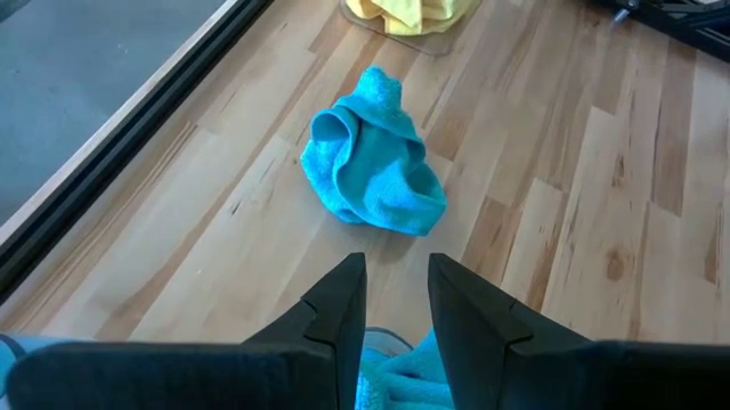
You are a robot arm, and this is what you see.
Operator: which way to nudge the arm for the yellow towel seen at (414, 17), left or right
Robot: right
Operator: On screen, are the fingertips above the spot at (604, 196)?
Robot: no
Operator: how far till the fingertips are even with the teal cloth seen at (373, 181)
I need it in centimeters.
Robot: 20.7
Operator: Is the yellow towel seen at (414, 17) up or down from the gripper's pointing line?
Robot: up
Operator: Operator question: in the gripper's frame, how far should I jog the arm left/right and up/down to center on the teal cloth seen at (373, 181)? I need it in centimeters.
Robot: left by 0.6 and down by 3.1
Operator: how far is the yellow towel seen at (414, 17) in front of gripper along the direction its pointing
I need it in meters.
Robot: 0.367
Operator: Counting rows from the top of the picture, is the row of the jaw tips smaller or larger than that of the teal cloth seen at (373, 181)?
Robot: larger
